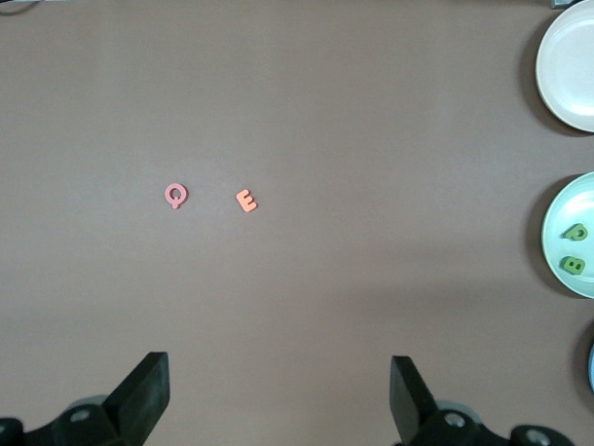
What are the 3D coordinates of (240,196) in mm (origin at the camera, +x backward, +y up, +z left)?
(-586, 41, 88)

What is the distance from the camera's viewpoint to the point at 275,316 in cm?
59.3

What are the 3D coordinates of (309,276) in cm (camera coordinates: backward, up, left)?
(-59.1, -8.3, -1.9)

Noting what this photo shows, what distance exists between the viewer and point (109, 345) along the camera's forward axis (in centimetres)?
59.7

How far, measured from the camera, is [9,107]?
1.954ft

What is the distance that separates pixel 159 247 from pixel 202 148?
0.169 meters

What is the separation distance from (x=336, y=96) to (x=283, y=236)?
23.1 centimetres

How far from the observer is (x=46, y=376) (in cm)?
60.0

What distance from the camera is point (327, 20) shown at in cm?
58.6

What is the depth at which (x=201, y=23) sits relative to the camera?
0.589 m

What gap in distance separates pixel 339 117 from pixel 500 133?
253mm

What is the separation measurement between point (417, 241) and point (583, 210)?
265mm

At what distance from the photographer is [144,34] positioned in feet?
1.938

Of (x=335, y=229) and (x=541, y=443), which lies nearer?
(x=541, y=443)

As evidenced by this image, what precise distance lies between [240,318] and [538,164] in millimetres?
530

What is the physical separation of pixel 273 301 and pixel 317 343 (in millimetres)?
97

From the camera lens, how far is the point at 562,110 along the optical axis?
0.572 meters

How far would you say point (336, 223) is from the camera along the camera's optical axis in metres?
0.590

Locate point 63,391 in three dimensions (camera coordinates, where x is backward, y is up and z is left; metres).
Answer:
(-0.600, -0.271, 0.373)

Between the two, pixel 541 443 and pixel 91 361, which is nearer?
pixel 541 443

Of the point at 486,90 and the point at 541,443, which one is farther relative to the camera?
the point at 486,90
